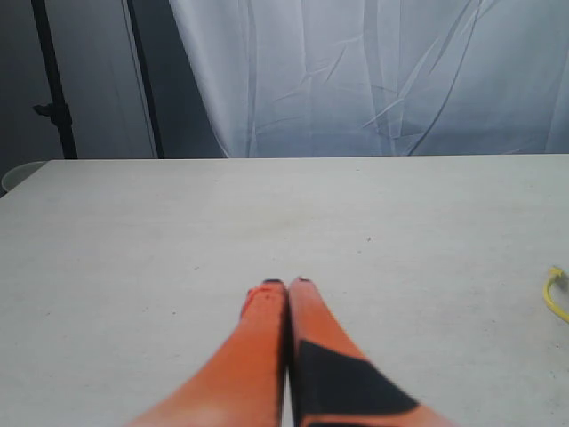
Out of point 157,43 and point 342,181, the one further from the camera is point 157,43.
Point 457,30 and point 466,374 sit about 20.6 inches from each other.
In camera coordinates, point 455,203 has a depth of 21.7 inches.
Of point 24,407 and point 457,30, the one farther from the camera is point 457,30.
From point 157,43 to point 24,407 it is 30.8 inches.
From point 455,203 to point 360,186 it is 4.8 inches.
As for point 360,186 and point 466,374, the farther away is point 360,186.
